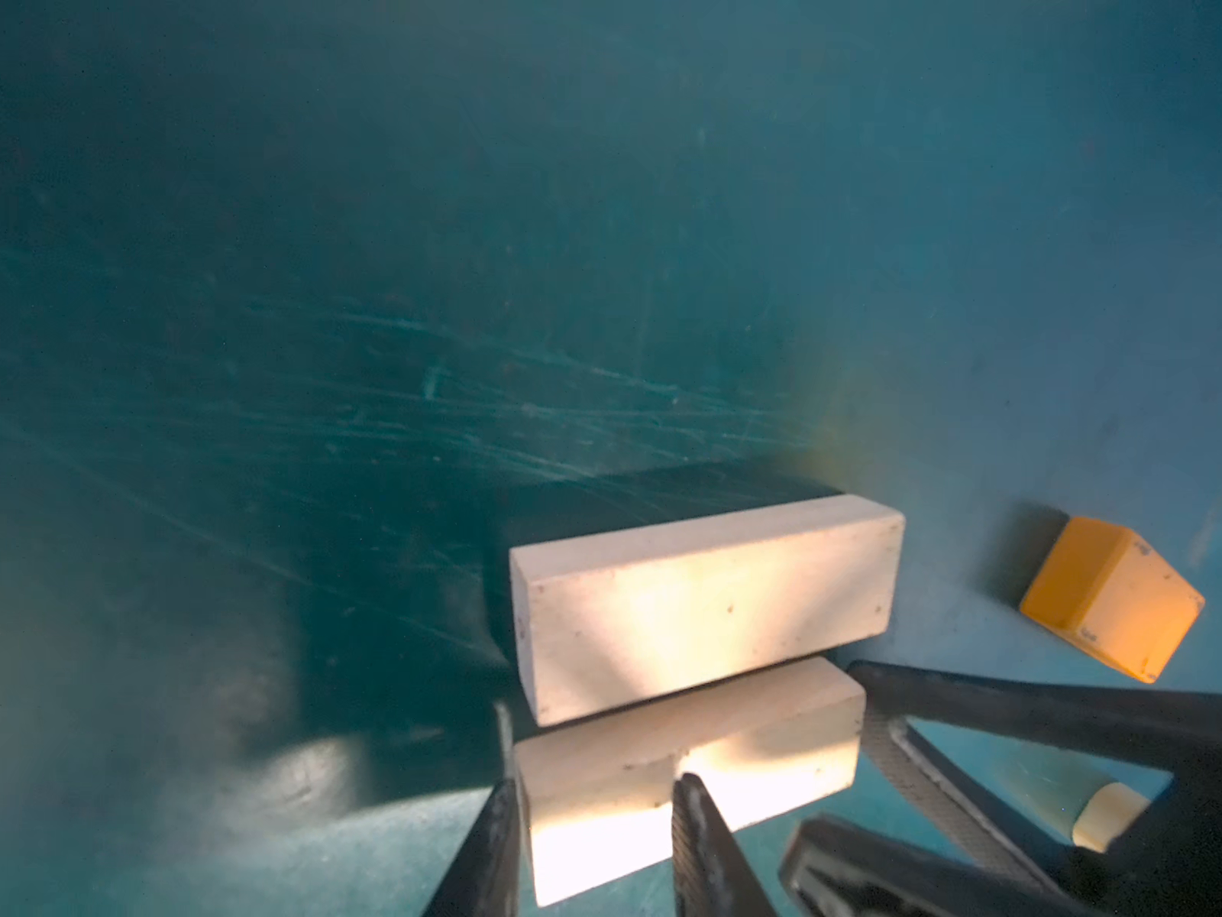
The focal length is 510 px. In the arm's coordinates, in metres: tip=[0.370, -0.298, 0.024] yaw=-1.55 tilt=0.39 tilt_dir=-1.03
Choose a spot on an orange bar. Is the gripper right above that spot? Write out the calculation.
Orange bar: at (1109, 595)
Going straight down, the gripper lands at: (594, 792)
Gap right in the picture ≈ 0.142 m
Gap up in the picture ≈ 0.015 m
Picture right, in the arm's axes = (cos(yaw), sin(yaw)) = (cos(-1.55), sin(-1.55)) = (0.021, -1.000)
Picture up, in the arm's axes = (-sin(yaw), cos(yaw)) = (1.000, 0.021)
Move = gap right * picture right + gap up * picture up = 0.142 * (0.021, -1.000) + 0.015 * (1.000, 0.021) = (0.018, -0.142) m
Goal = tip + move = (0.370, -0.298) + (0.018, -0.142) = (0.388, -0.440) m
Distance to move = sqrt(0.018^2 + (-0.142)^2) = 0.143 m
Lined up (within 0.02 m)? 0.143 >= 0.02, so no
